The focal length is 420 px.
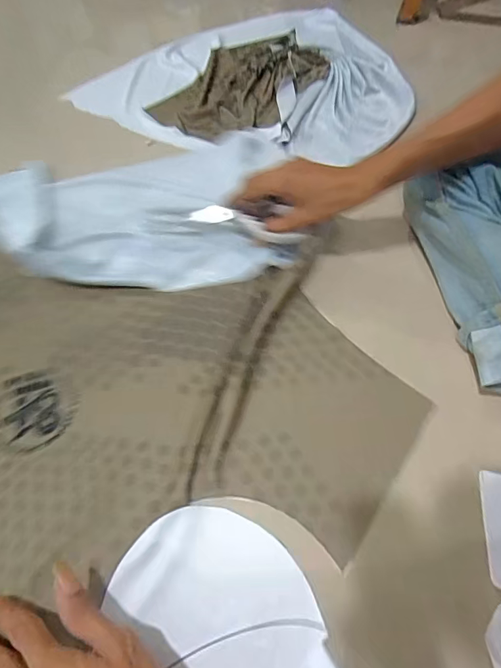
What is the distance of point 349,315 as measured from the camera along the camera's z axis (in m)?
0.467

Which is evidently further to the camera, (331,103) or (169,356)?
(331,103)

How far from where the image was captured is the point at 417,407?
41.3 cm

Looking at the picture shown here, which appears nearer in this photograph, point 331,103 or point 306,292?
point 306,292

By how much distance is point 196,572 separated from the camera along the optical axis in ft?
1.115

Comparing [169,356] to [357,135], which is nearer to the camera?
[169,356]

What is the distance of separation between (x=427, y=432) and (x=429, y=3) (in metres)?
0.906

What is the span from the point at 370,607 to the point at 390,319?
0.852 ft

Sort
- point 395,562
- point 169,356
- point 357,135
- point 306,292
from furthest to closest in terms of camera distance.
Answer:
1. point 357,135
2. point 306,292
3. point 169,356
4. point 395,562

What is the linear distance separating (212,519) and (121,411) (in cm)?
12.6

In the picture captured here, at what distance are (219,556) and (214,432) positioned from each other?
0.094 m

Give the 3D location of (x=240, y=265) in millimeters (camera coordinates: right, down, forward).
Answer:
(-12, -81, 483)

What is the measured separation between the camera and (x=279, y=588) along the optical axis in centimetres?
34.0

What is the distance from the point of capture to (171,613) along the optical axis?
327mm

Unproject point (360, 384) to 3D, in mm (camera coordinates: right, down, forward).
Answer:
(105, 47, 422)

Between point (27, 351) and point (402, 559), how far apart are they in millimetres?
389

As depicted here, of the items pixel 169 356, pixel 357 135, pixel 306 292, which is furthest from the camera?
pixel 357 135

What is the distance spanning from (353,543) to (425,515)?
0.212 ft

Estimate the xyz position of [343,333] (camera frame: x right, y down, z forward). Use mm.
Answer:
(97, -3, 455)

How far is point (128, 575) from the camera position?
336 mm

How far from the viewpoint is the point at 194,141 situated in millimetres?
594

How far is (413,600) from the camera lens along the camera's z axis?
0.339 metres

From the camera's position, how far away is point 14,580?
0.328m
